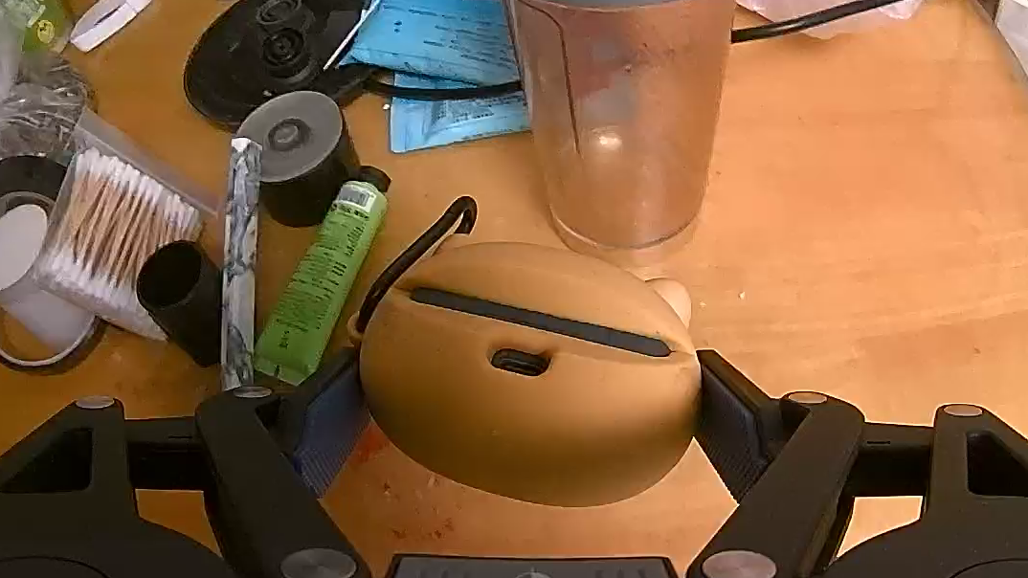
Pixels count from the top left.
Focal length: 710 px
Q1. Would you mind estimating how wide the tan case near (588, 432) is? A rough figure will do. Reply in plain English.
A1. About 56 millimetres across.

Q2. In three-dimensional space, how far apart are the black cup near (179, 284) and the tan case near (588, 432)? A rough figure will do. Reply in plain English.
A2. Approximately 228 millimetres.

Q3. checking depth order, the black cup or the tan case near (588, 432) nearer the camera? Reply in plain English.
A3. The tan case is nearer the lens.

